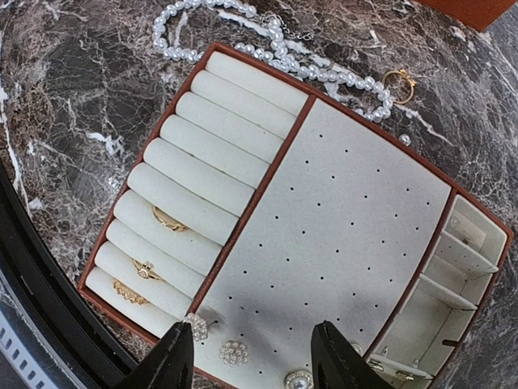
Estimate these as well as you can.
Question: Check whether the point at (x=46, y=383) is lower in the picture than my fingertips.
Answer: Yes.

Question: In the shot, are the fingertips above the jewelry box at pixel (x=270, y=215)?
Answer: No.

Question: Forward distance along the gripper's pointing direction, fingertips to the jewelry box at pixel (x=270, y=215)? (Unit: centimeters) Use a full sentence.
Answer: Projected onto the approach axis, the distance from the fingertips to the jewelry box at pixel (x=270, y=215) comes to 4.7 centimetres.

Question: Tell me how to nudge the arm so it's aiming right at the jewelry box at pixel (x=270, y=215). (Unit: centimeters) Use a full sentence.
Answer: Before approaching the jewelry box at pixel (x=270, y=215), the arm must first move 0.8 centimetres right and 2.5 centimetres up.

